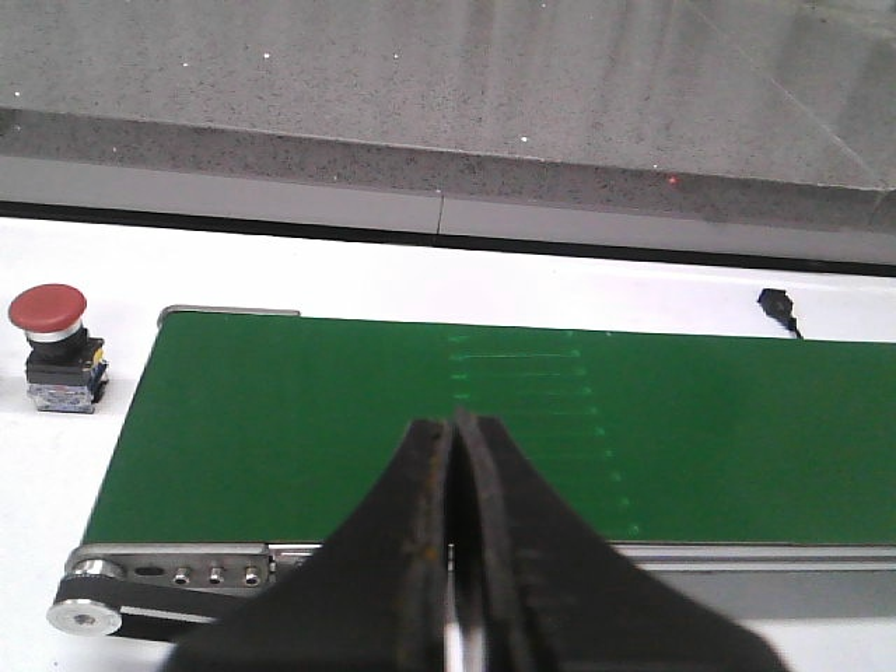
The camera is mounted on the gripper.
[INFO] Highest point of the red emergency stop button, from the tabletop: 7.6 centimeters
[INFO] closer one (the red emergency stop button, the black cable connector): the red emergency stop button
